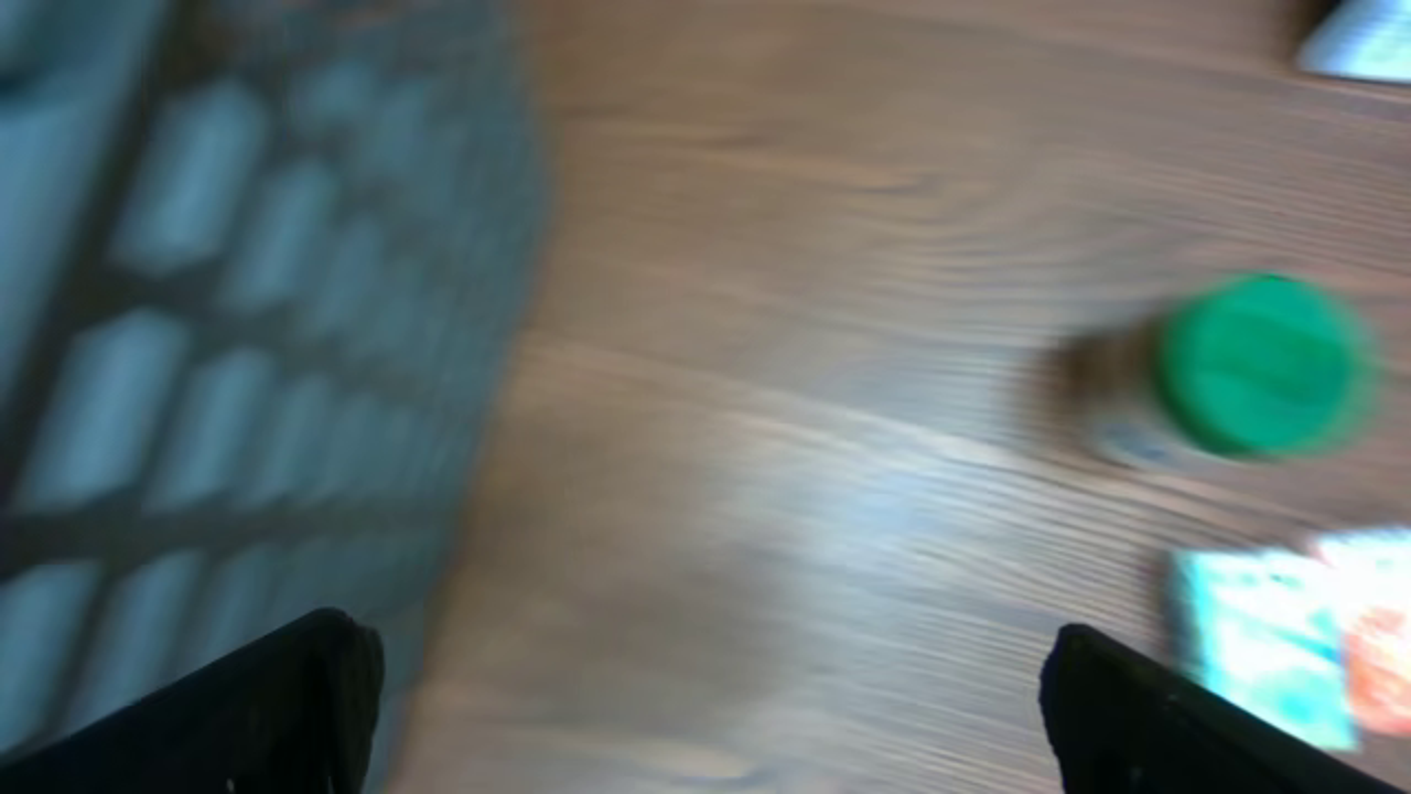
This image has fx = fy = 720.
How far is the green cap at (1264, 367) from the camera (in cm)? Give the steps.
Physical size: about 6.4 cm
Opposite edges: (1264, 274), (1264, 455)
Size in pixels = 455 - 274 = 181 px
Depth = focal length * physical size / size in pixels = 720 * 6.4 / 181 = 25.5 cm
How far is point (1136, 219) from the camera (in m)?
0.34
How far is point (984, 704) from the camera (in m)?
0.31
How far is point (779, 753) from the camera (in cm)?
31.0
